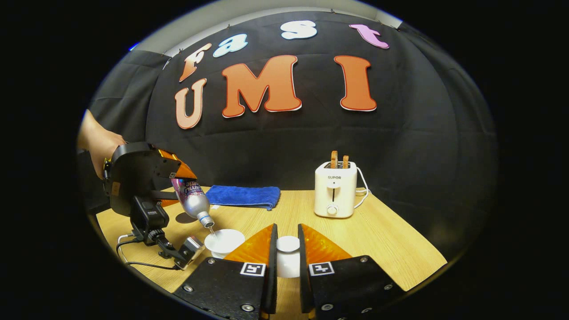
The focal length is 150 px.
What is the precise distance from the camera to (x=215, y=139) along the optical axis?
0.634 m

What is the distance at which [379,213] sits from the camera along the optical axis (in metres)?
0.345

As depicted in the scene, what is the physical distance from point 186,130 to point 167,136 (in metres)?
0.247

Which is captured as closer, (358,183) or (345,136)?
(345,136)

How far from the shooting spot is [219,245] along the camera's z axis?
0.652ft

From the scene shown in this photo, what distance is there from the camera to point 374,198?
45.2cm

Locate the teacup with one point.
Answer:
(223,242)

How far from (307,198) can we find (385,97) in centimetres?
58.7

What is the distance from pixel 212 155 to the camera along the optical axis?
0.661 m

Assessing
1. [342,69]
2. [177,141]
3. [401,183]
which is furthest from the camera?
[177,141]

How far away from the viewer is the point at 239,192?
23.42 inches

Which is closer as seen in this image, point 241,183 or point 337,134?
point 337,134

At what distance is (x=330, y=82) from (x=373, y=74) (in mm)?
209

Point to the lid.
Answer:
(288, 244)

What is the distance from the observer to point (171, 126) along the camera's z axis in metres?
0.676

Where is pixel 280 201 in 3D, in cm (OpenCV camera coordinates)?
(-2.0, 16.9, 54.8)

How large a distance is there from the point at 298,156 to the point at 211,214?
430 millimetres

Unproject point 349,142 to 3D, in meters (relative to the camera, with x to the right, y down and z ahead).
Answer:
(0.258, -0.095, 0.527)

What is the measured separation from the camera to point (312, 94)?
0.493 m
